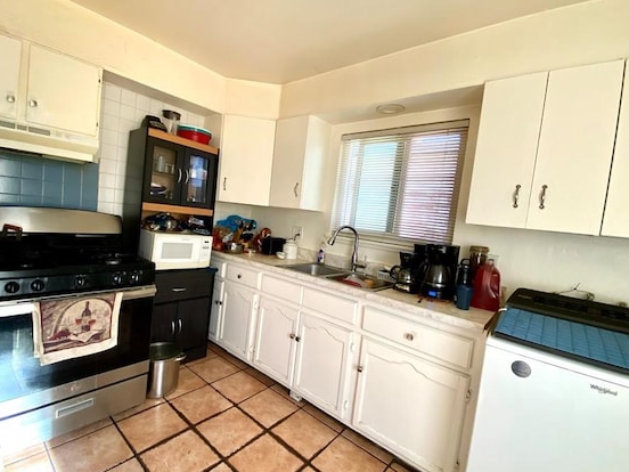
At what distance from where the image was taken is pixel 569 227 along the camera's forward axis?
1461 mm

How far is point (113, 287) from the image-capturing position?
5.13ft

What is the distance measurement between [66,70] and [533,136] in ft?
8.41

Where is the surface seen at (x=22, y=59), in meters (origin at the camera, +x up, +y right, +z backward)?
(0.95, -1.57, -1.53)

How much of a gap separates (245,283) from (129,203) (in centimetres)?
107

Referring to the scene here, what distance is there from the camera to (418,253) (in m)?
1.92

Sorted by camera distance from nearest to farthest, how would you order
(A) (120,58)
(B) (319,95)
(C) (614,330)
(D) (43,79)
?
(C) (614,330) < (D) (43,79) < (A) (120,58) < (B) (319,95)

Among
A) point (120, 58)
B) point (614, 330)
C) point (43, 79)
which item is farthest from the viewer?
point (120, 58)

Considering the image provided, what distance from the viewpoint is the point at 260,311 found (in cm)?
225

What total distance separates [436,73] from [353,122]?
82 cm

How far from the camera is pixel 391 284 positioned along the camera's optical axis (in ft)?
6.79

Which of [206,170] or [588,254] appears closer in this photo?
[588,254]

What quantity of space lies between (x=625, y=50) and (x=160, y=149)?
2640 millimetres

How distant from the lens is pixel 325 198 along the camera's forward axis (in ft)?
8.85

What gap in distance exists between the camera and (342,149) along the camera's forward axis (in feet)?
8.67

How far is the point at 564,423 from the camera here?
1100mm

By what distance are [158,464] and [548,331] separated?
181 centimetres

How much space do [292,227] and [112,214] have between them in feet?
4.83

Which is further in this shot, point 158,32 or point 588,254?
point 158,32

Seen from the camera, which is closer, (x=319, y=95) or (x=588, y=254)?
(x=588, y=254)

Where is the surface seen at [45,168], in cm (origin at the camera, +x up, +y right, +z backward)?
(44, -175, -185)

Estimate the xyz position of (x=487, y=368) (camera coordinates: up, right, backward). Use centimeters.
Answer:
(-52, 67, -122)

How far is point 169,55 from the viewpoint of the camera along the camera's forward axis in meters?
2.19
